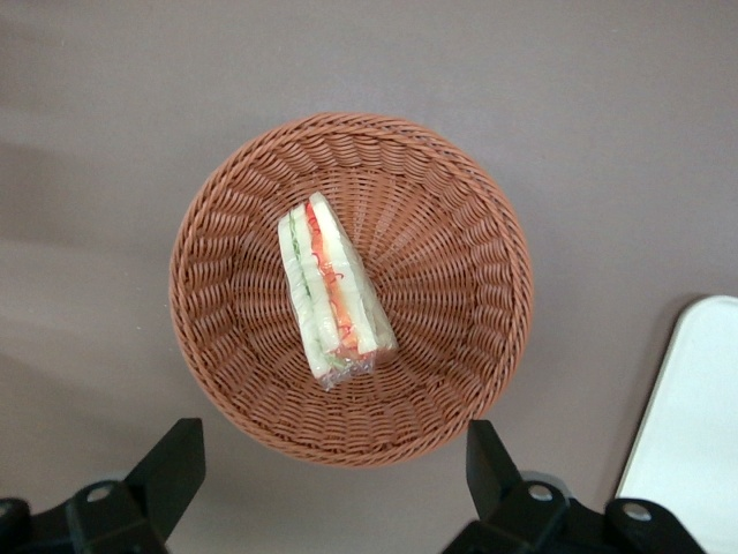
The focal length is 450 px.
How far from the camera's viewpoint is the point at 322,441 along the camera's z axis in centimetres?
39.3

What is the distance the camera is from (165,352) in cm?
42.9

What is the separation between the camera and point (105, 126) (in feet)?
1.271

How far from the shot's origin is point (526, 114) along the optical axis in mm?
376

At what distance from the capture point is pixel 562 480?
1.455ft

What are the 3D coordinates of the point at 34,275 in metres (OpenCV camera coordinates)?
(-0.317, -0.007, 0.416)

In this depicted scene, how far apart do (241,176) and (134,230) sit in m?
0.135

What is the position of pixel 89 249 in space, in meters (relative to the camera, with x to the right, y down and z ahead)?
(-0.261, -0.031, 0.410)

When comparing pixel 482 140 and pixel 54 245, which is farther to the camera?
pixel 54 245

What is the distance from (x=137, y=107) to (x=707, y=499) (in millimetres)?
649

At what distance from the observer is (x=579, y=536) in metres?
0.097

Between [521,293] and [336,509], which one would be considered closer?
[521,293]

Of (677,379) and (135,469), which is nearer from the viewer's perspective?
(135,469)

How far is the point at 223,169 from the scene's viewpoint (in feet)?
1.114

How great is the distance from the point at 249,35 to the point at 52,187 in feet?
0.732

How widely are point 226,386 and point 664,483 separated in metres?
0.432

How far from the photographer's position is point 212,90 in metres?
0.379

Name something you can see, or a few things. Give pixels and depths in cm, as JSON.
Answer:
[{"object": "sandwich", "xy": [333, 296], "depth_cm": 30.9}, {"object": "basket", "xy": [484, 345], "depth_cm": 38.2}, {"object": "tray", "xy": [691, 439], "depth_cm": 42.9}]
